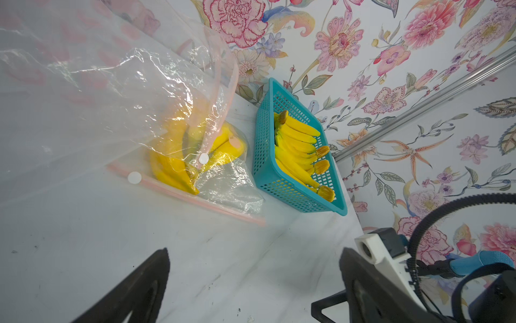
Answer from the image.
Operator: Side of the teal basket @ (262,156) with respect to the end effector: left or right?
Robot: right
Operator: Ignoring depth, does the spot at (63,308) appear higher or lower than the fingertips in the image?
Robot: lower
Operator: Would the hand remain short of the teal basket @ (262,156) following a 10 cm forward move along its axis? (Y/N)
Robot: Y
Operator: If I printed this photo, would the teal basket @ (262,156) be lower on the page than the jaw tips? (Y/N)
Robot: N
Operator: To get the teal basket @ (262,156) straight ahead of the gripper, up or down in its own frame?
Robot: down
